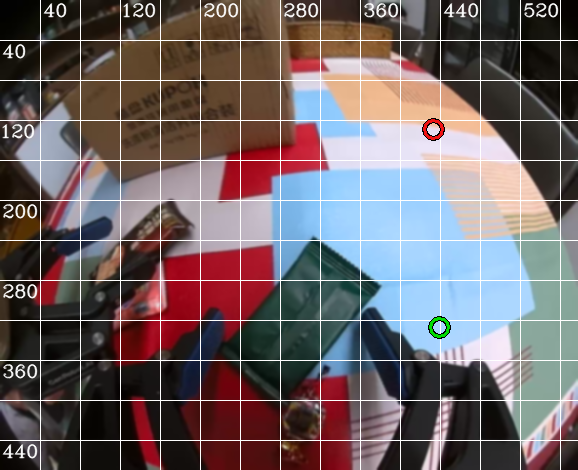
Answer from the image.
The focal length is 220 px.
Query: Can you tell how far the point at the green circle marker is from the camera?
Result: 11.4 centimeters.
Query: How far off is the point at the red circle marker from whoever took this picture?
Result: 20.7 centimeters.
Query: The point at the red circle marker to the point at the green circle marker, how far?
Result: 23.5 centimeters.
